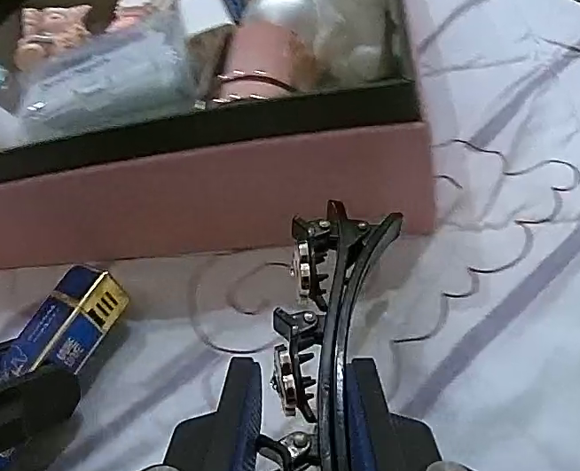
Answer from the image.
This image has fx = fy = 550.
Operator: Pixel [193, 134] closer than 3 inches to the lens?
Robot: no
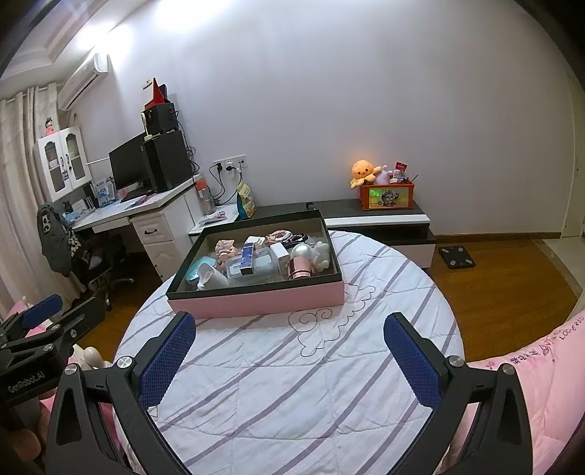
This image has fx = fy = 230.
Operator: Pixel [196, 152] closer than 130 inches to the lens?
Robot: yes
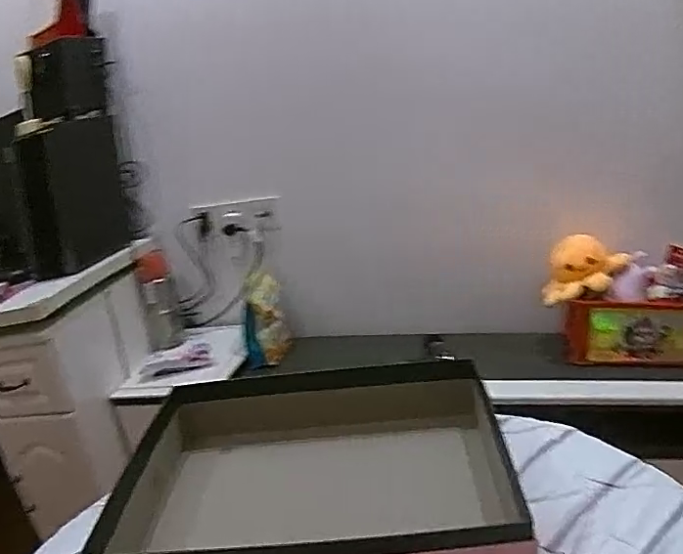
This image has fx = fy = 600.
Operator: Pixel [254, 311] closer than 80 inches to the lens?
Robot: yes
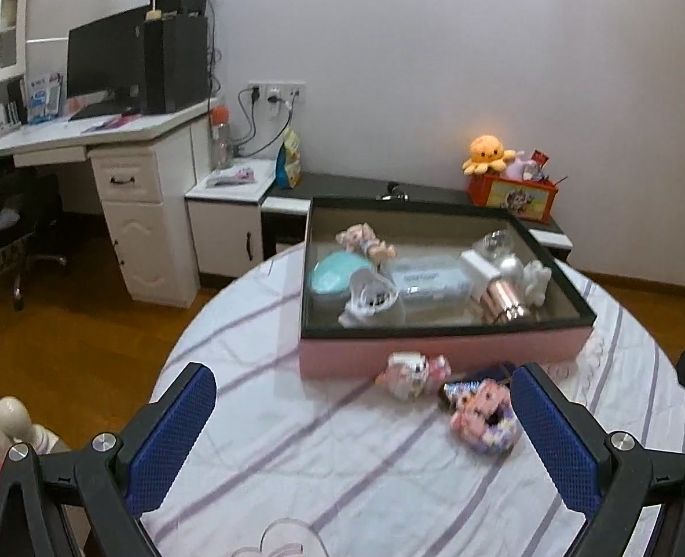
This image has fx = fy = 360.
Operator: Pixel [202, 347] closer than 30 inches to the lens?
Robot: yes
